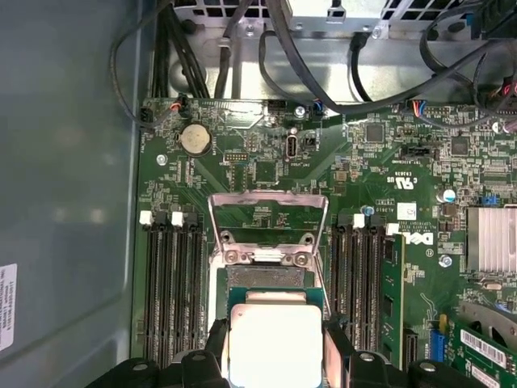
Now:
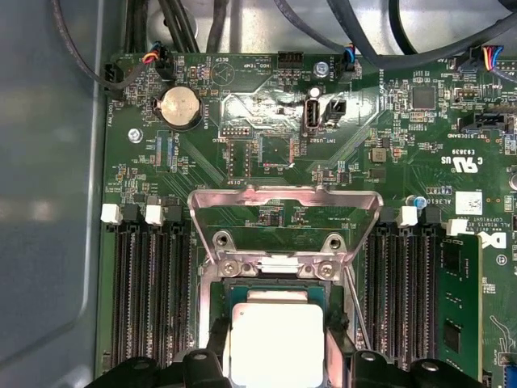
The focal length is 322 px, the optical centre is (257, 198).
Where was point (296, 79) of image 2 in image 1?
[281, 119]
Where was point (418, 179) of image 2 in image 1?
[370, 194]
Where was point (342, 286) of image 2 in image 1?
[312, 271]
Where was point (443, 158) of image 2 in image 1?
[389, 178]
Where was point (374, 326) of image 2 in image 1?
[336, 300]
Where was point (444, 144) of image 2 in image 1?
[389, 168]
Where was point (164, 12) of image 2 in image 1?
[182, 65]
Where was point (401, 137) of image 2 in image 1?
[357, 162]
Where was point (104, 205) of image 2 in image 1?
[142, 212]
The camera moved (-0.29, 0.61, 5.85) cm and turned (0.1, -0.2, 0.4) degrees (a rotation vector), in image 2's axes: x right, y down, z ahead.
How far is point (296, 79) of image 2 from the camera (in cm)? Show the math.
Match in image 1: (281, 119)
Lens distortion: small
Without the rotation = (281, 119) rotated by (-0.1, 0.2, -0.4) degrees = (282, 119)
Shift in y = 119 - 79 = 40 px
Pixels from centre = 119 - 198 = -79 px
Depth = (focal length * move down - pixels from centre * move ahead) / shift = (322 * 0.61 - (-79) * 5.85) / 40 = (196.42 - (-462.15)) / 40 = 658.57 / 40 = 16.5 cm
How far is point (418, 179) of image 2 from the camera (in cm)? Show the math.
Match in image 1: (370, 194)
Lens distortion: small
Without the rotation = (370, 194) rotated by (-0.1, 0.2, -0.4) degrees = (371, 194)
Shift in x = 371 - 418 = -47 px
Pixels from centre = 371 - 257 = 114 px
Depth = (focal length * move right - pixels from centre * move ahead) / shift = (322 * (-0.29) - 114 * 5.85) / (-47) = (-93.38 - 666.9) / (-47) = -760.28 / (-47) = 16.2 cm
